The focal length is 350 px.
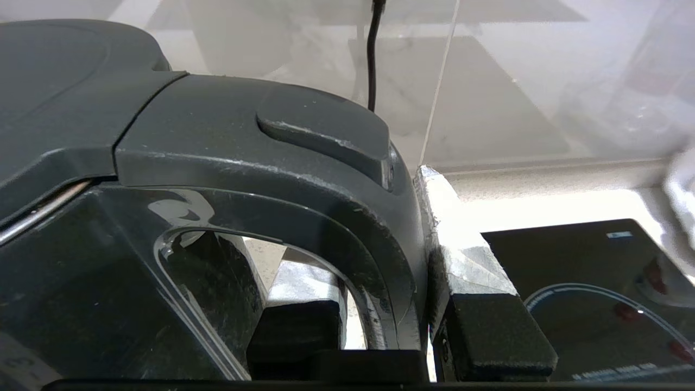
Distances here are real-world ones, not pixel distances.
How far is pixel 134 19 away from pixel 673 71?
1.768ft

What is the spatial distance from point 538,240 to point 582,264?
53 millimetres

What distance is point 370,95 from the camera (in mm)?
334

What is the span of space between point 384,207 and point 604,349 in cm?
39.7

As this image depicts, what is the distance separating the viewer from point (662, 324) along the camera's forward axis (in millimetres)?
369

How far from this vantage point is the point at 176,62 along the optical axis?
0.979 ft

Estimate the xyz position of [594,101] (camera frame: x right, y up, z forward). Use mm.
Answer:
(283, 115, 399)

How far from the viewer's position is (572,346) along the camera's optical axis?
349 millimetres

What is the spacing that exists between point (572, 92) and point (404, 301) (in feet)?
1.333

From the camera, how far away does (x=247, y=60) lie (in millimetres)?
306

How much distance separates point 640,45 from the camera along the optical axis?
355 mm

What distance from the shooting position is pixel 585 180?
0.486 meters

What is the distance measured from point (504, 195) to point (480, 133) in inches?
4.44

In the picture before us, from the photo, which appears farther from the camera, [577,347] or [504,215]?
[504,215]

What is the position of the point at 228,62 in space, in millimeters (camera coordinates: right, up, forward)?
(-102, 121, 305)

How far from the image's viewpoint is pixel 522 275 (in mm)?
405

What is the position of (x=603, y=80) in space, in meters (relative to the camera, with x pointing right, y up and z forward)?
(0.278, 0.133, 0.379)

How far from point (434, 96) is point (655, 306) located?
1.091 ft

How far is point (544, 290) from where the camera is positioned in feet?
1.288

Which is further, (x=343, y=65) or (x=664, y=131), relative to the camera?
(x=664, y=131)

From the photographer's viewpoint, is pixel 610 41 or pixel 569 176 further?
pixel 569 176
